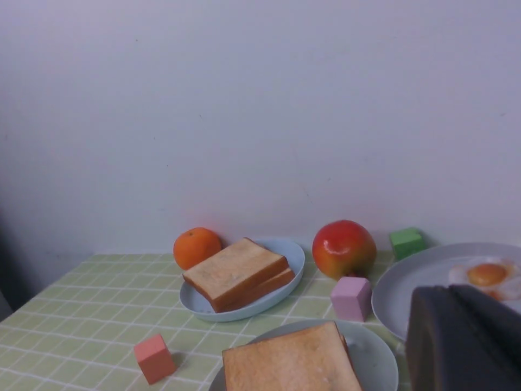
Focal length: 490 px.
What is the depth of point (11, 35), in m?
0.844
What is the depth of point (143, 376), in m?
0.599
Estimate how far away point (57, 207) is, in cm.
102.9
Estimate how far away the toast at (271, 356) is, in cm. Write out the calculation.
Real size: about 12.5 cm
Opposite edges: (222, 356), (348, 356)
Size in pixels = 348 - 222 = 126 px
Depth = focal length * real size / size in pixels = 490 * 12.5 / 126 = 48.6 cm
